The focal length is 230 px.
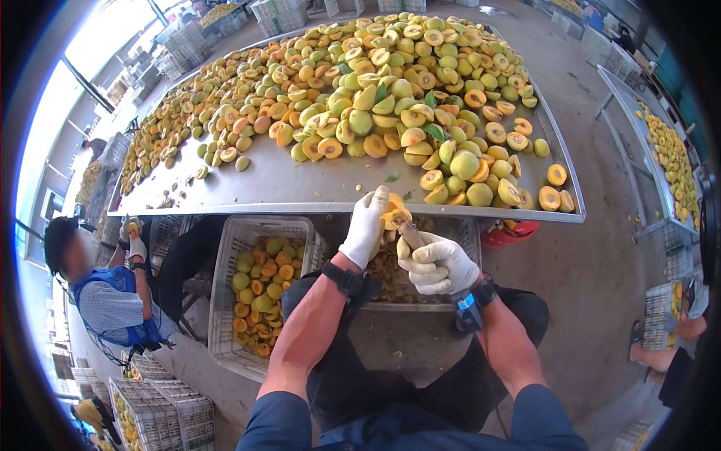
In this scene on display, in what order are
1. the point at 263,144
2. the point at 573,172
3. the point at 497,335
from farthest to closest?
the point at 263,144 > the point at 573,172 > the point at 497,335

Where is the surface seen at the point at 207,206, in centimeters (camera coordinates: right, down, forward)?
(-51.1, -8.3, 60.3)

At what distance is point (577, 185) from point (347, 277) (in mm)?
607

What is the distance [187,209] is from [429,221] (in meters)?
0.848

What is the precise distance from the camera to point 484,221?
0.588 m

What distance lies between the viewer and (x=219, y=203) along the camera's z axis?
23.49 inches

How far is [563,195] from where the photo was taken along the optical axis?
0.409 m

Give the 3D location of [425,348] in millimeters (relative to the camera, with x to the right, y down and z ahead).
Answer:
(209, 424, 749)

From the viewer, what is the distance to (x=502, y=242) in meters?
0.670

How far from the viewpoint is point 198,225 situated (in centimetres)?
83.4

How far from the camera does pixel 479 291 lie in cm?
32.0

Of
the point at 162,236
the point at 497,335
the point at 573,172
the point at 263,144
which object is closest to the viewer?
the point at 497,335

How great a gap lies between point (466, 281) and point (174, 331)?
1.020 meters

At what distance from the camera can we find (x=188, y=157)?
0.695 m

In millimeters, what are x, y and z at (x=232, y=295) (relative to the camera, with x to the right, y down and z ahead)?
(-501, 231, 724)

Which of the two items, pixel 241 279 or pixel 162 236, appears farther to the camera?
pixel 162 236

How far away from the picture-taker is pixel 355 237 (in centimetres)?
36.3

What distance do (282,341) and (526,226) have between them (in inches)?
27.20

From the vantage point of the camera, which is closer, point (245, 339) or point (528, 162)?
point (528, 162)

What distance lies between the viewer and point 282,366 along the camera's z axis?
0.282m

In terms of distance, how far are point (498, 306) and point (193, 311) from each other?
127.0 cm

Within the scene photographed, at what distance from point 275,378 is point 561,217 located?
65.1 cm
